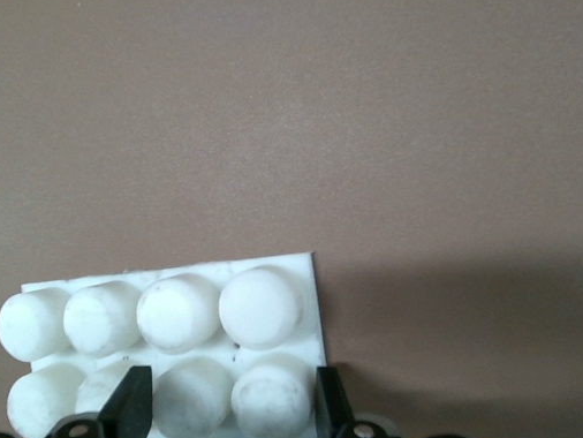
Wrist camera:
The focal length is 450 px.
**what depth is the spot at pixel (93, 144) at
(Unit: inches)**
7.3 inches

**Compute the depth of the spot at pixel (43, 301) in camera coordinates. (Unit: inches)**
6.2 inches

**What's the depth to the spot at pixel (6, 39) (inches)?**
7.7 inches

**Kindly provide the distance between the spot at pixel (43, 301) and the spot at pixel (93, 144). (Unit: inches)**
2.7 inches

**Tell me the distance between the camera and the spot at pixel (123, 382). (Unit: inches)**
5.4 inches

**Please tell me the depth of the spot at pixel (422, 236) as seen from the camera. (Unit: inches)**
6.1 inches

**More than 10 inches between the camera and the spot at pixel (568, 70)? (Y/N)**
N

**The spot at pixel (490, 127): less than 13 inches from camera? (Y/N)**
Y

